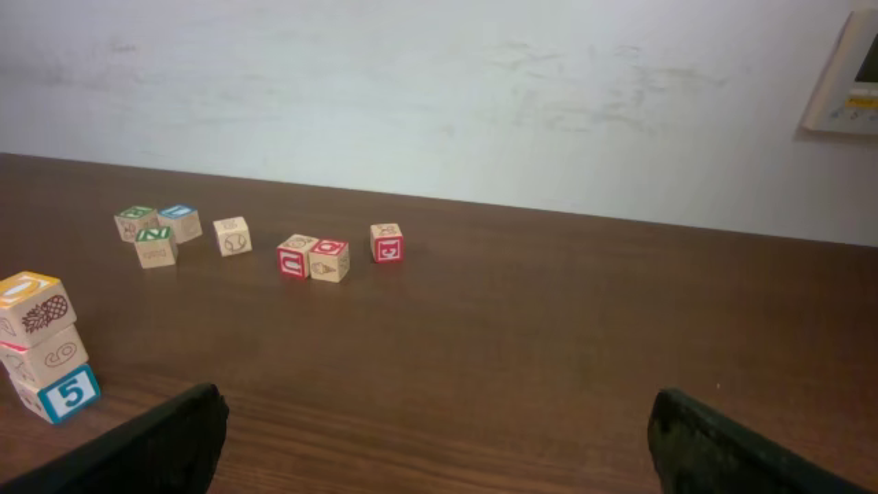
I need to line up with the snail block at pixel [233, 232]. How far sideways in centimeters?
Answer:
left 21.2 cm
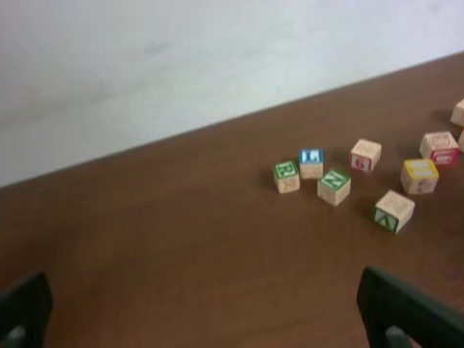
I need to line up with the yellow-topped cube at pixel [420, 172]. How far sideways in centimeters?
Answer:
right 26.0 cm
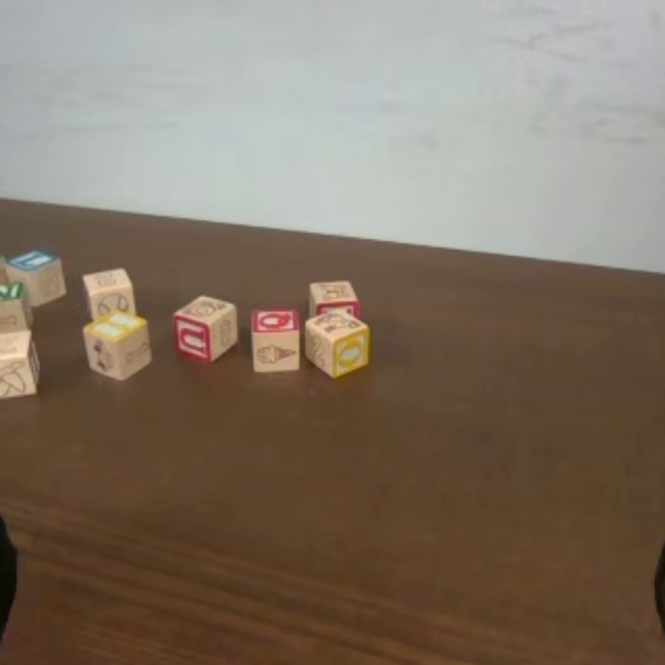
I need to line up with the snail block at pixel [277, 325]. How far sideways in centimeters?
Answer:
left 3.8 cm
